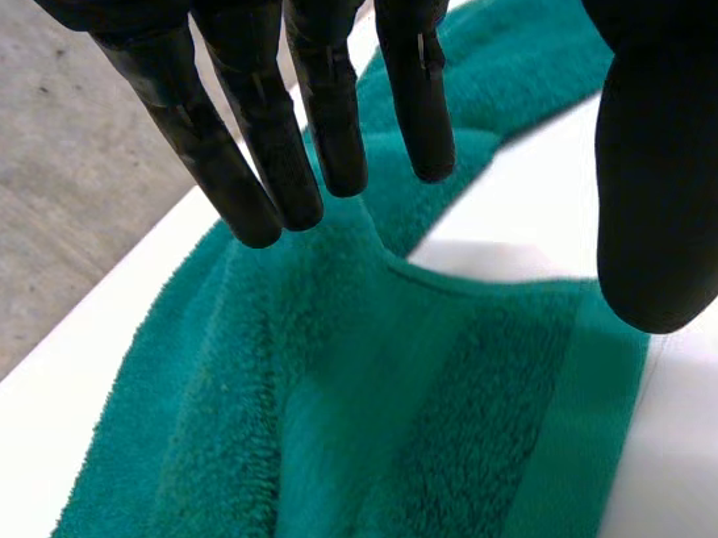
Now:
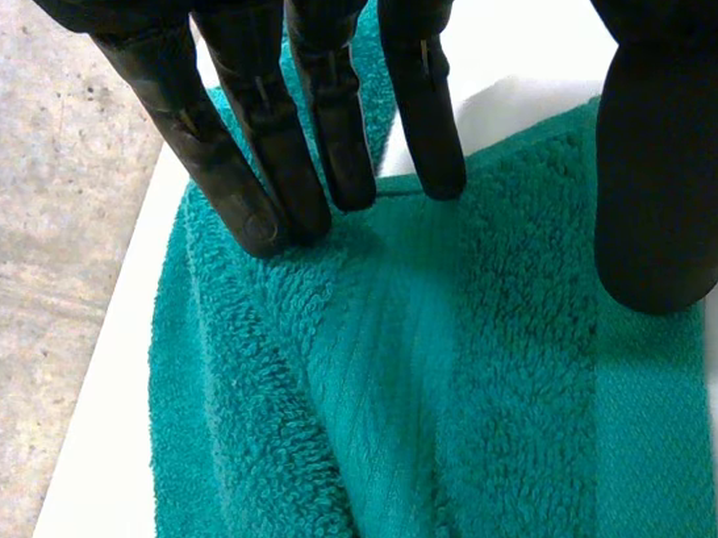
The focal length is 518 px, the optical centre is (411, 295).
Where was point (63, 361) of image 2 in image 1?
[44, 302]
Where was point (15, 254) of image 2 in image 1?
[52, 193]
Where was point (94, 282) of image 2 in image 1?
[107, 244]
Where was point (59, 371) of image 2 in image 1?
[36, 310]
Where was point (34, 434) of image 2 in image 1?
out of view
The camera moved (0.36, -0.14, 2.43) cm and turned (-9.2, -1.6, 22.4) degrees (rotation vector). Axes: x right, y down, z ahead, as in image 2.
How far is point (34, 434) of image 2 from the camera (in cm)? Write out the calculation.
Match in image 1: out of view, so can't triangulate
Depth by eye ≈ 46.7 cm
